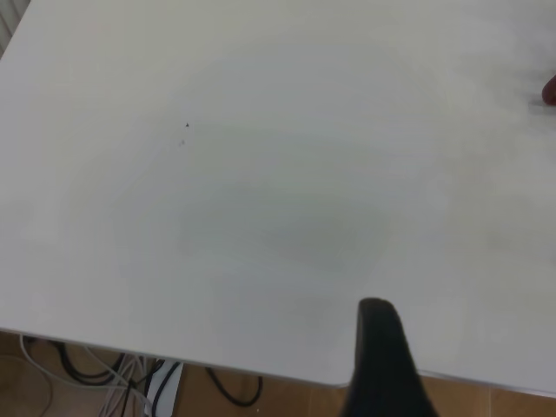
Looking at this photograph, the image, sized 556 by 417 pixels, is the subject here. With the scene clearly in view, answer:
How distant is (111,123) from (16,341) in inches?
49.47

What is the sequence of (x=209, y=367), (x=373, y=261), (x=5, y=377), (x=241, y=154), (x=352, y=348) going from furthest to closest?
(x=5, y=377) → (x=241, y=154) → (x=373, y=261) → (x=209, y=367) → (x=352, y=348)

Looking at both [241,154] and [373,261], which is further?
[241,154]

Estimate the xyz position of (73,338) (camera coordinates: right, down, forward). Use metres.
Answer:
(-0.187, 0.110, 0.476)

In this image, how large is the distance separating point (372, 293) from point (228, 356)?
0.473 ft

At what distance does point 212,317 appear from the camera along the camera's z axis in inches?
19.17

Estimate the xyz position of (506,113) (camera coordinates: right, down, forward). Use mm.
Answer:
(245, -112, 590)

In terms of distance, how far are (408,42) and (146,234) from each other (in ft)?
1.229

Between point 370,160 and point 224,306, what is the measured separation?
0.215 m

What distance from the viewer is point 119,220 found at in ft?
1.723

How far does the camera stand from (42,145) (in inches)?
22.00

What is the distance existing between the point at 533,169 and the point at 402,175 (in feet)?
0.450

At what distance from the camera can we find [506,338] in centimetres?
48.5

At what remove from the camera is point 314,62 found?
61.5 cm

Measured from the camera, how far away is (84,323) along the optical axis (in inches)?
18.98

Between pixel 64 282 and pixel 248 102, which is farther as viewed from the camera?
pixel 248 102

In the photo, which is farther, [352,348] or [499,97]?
[499,97]

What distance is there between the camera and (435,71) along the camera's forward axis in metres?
0.613

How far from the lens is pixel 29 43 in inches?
24.27

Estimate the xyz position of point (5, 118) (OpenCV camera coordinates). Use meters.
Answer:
(-0.296, -0.103, 0.572)

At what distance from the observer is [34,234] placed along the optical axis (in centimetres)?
51.7

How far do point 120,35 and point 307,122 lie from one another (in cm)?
24.6

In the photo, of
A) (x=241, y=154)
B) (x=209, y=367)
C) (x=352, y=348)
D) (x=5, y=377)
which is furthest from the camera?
(x=5, y=377)
